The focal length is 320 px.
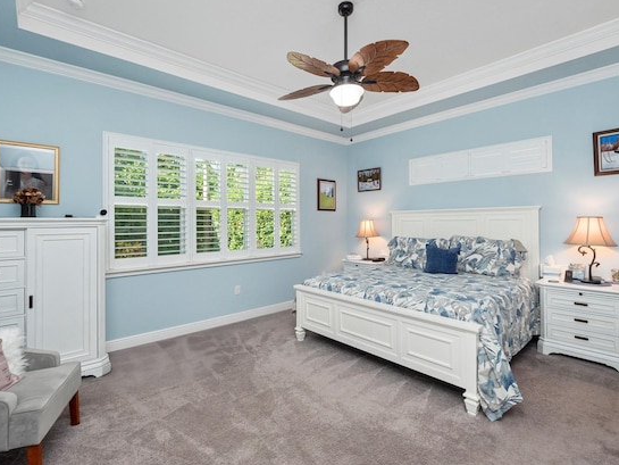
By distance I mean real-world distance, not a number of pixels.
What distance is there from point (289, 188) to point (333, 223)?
1153mm

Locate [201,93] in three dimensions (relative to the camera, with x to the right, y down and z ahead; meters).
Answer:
(-1.28, -1.65, 3.70)

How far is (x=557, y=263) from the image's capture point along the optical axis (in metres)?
3.49

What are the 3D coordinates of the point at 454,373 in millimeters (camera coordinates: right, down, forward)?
(1075, 1036, 2359)

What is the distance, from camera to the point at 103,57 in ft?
9.38

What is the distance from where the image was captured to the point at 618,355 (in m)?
2.78

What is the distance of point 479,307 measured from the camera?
2375mm

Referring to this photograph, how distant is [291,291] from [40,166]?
3.37m

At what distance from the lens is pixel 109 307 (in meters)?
3.34

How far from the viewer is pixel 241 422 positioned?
7.15ft

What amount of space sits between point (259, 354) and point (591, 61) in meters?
4.36

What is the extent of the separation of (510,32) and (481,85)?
76 cm

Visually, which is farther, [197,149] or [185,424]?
[197,149]

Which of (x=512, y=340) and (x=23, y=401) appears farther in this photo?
(x=512, y=340)

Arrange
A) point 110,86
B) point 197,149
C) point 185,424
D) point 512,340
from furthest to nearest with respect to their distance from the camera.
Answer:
1. point 197,149
2. point 110,86
3. point 512,340
4. point 185,424

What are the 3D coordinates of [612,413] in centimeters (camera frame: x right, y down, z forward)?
(209, 124, 219)

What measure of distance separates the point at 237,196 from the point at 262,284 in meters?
1.32

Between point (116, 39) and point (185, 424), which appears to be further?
point (116, 39)

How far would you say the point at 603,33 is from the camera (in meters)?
2.74

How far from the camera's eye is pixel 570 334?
303cm

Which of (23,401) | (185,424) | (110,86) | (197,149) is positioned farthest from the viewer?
(197,149)

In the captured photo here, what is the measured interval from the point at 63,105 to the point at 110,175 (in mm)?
757

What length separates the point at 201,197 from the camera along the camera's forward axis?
3991 mm
